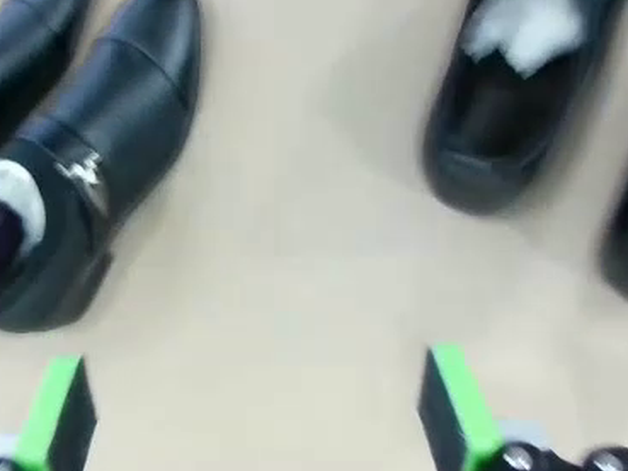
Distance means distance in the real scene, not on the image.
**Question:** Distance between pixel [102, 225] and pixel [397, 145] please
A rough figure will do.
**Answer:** 19 cm

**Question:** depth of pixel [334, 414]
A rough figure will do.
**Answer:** 38 cm

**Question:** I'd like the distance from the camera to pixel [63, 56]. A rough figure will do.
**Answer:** 43 cm

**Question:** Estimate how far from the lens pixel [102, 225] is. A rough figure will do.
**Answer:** 38 cm

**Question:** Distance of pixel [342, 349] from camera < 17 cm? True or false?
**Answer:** false

